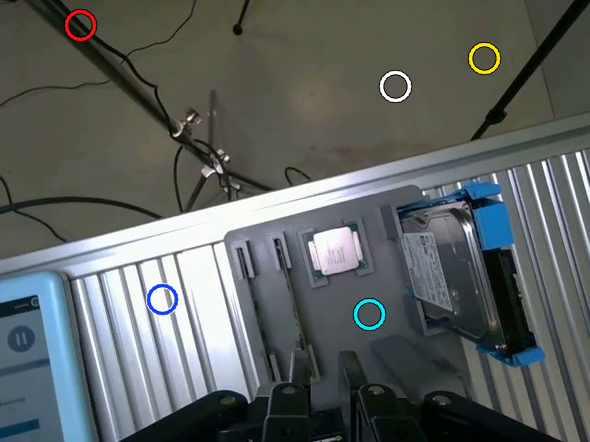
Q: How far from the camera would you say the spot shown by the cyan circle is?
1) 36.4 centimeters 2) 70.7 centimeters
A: 1)
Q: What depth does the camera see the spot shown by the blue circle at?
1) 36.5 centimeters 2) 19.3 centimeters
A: 1)
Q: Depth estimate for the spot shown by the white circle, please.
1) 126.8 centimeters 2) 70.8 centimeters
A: 1)
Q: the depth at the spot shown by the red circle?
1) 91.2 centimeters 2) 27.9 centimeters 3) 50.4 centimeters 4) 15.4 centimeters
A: 2)
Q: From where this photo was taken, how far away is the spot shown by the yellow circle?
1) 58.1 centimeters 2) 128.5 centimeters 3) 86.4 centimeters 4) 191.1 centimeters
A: 2)
